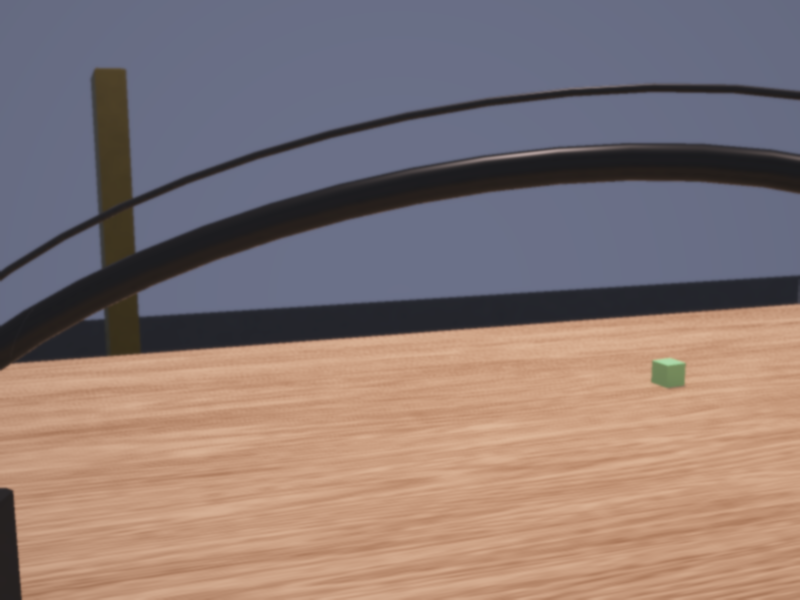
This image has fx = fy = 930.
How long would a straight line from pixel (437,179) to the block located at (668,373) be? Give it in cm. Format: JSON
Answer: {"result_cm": 44.3}
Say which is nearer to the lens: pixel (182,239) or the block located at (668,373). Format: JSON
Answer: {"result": "pixel (182,239)"}
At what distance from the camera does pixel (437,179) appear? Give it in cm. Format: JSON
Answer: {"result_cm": 30.8}
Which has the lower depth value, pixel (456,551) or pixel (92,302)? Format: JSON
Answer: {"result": "pixel (92,302)"}
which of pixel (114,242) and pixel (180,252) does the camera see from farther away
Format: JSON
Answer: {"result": "pixel (114,242)"}
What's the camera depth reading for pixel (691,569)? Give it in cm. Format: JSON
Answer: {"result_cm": 40.8}
